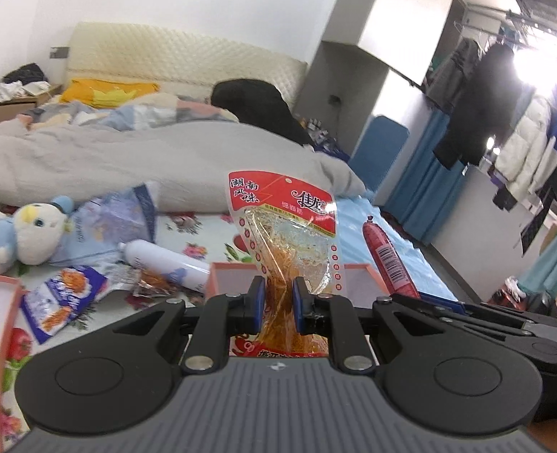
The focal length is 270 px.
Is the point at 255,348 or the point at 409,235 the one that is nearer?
the point at 255,348

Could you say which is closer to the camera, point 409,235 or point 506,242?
point 506,242

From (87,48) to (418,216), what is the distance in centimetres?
302.9

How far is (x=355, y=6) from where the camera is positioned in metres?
1.38

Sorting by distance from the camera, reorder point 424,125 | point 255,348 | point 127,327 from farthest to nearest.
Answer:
point 424,125
point 255,348
point 127,327

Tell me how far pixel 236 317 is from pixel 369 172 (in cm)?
196.2

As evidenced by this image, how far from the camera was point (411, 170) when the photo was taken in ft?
7.62

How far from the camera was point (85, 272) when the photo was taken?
0.40 metres

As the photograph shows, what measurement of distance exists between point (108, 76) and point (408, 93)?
2.27 metres

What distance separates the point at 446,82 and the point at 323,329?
1704 millimetres

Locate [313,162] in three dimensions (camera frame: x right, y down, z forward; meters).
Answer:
(0.130, -0.235, 0.966)

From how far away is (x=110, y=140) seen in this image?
731 millimetres

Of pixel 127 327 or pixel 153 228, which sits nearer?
pixel 127 327

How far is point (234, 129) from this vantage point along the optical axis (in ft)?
3.06

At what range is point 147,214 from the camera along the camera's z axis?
500 mm

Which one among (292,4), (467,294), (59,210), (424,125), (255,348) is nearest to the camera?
(255,348)

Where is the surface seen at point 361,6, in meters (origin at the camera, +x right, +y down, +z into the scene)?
(0.581, -1.521, 1.331)

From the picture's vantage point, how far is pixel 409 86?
1.77 m

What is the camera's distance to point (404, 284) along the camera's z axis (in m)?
0.19

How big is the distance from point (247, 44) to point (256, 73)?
24.3 cm

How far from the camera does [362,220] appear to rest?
3.319 feet

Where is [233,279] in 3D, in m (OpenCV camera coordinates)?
(-0.077, 0.092, 0.456)

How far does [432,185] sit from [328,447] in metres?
2.51
